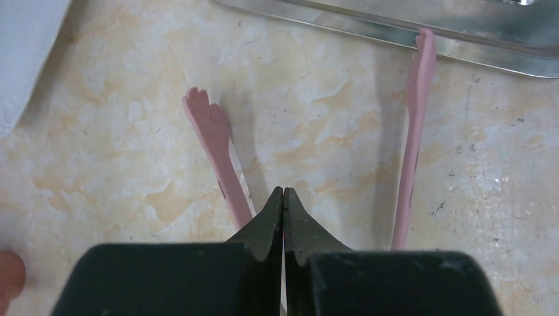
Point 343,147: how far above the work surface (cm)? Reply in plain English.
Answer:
It's 0 centimeters up.
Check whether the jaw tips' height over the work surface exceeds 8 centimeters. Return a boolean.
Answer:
False.
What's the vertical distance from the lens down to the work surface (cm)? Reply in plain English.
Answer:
It's 19 centimeters up.
